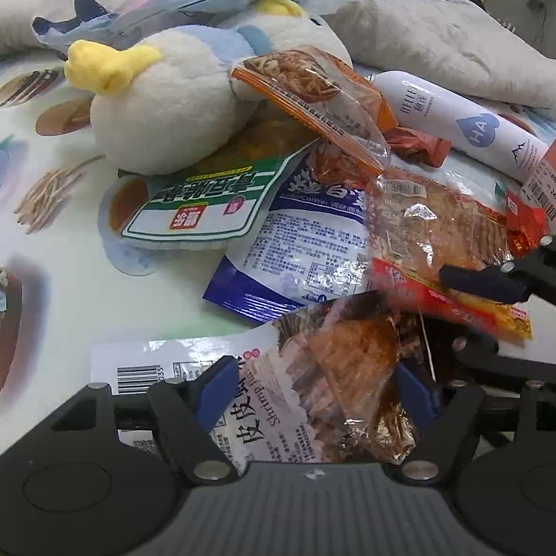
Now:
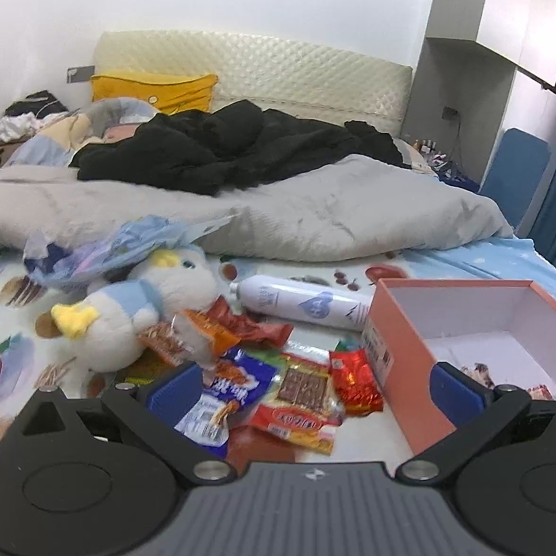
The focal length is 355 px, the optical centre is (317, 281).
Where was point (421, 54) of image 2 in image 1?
out of view
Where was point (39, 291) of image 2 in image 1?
[53, 83]
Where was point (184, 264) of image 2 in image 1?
[312, 20]
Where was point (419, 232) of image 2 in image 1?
[549, 94]
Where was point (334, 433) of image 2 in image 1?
[527, 312]
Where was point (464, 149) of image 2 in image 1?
[546, 42]
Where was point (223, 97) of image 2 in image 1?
out of view
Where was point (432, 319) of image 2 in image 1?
out of view
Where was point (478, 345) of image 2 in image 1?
out of view
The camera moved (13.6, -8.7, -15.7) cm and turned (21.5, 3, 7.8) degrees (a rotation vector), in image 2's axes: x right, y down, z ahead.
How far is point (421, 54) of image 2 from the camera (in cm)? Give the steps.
Same point in image 1: out of view, so can't triangulate
Depth ≈ 179.4 cm
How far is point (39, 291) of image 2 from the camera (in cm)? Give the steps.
Same point in image 1: (53, 83)
Lens distortion: too large to triangulate
Depth ≈ 45.9 cm
